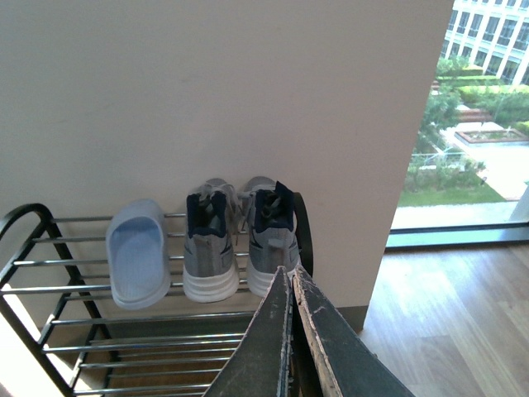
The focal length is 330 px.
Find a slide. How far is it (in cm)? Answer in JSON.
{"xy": [138, 260], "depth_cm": 50.5}
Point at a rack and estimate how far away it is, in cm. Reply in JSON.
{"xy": [50, 249], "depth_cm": 63.5}
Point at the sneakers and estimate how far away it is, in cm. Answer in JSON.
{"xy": [208, 249], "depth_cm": 42.7}
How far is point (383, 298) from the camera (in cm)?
111.7
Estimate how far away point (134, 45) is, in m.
0.470
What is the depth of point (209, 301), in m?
0.452
